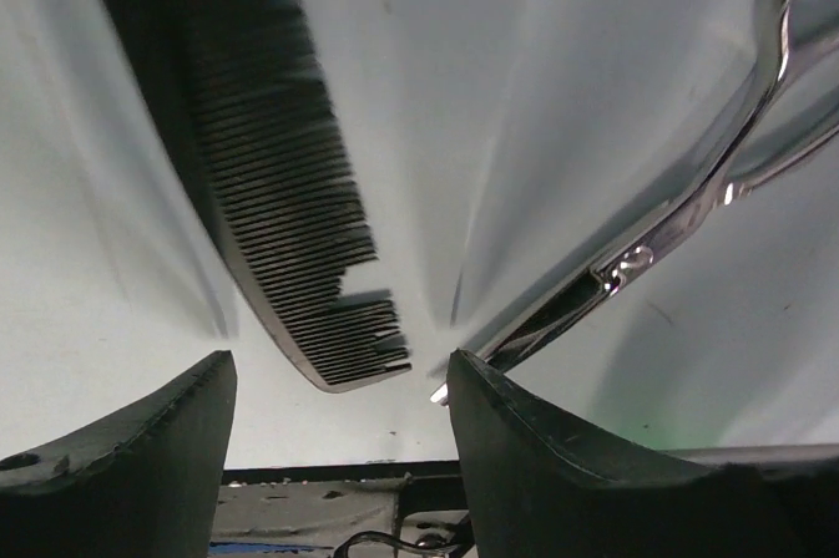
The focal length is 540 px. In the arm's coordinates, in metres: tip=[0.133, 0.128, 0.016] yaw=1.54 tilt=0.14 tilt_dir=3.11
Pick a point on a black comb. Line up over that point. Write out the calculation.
Black comb: at (223, 61)
Going straight down, the gripper lands at: (341, 342)
Gap right in the image ≈ -0.021 m
Gap up in the image ≈ 0.079 m
Image right, in the arm's axes = (cos(yaw), sin(yaw)) = (cos(1.54), sin(1.54)) = (0.031, 1.000)
Image up, in the arm's axes = (-sin(yaw), cos(yaw)) = (-1.000, 0.031)
Move = gap right × image right + gap up × image up = -0.021 × (0.031, 1.000) + 0.079 × (-1.000, 0.031) = (-0.080, -0.019) m
Goal = tip + move = (0.133, 0.128) + (-0.080, -0.019) = (0.053, 0.109) m
Length of the move = √((-0.080)² + (-0.019)²) = 0.082 m
Lined up already (within 0.02 m)? 0.082 ≥ 0.02, so no
